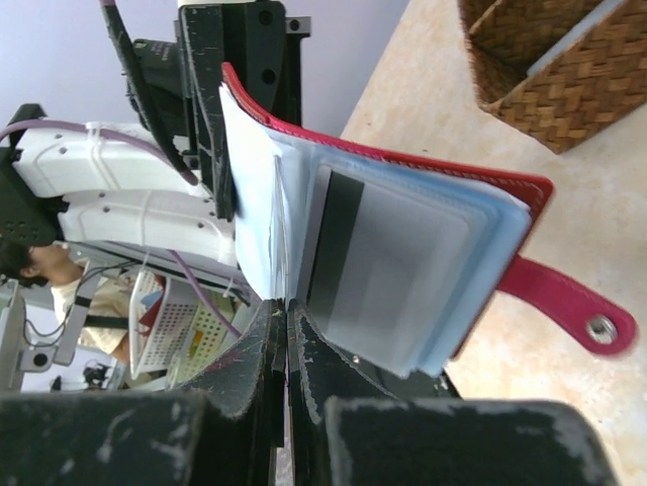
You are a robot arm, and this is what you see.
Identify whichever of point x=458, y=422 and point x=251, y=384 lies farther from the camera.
point x=251, y=384
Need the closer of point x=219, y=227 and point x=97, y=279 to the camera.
point x=219, y=227
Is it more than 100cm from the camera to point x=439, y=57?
No.
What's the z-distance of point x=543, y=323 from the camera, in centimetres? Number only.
30.8
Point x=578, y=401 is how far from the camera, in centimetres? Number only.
27.0
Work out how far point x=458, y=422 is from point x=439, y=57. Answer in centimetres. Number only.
57.3
